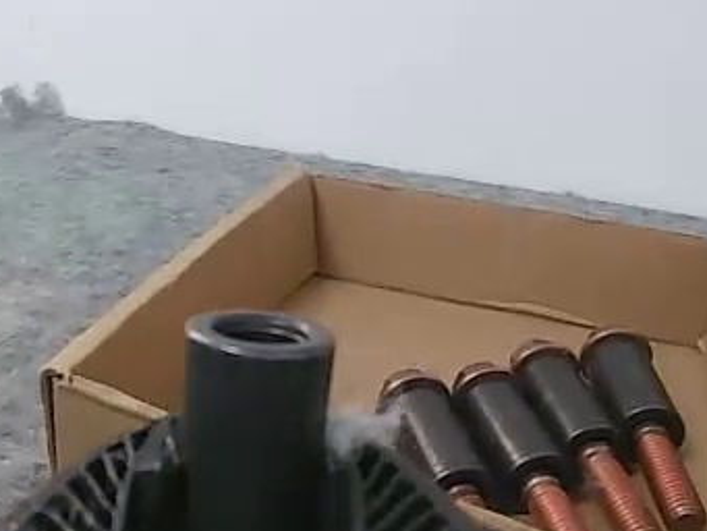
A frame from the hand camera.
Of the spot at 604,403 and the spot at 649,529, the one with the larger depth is the spot at 604,403.
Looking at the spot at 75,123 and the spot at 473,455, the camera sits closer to the spot at 473,455.
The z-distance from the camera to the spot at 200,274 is 12.6 inches.
